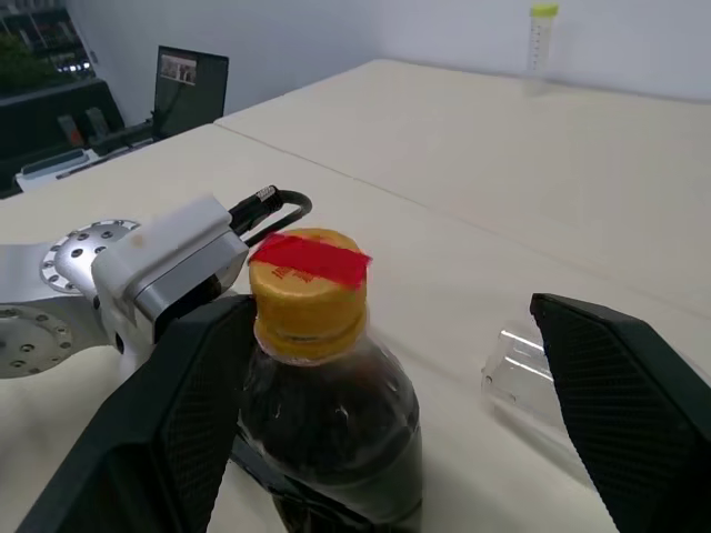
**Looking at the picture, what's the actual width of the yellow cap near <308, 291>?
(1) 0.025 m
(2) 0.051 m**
1

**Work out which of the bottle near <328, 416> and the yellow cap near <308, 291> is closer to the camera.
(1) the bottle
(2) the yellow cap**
2

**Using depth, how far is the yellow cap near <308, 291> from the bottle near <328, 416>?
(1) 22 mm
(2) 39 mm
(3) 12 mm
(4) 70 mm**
2

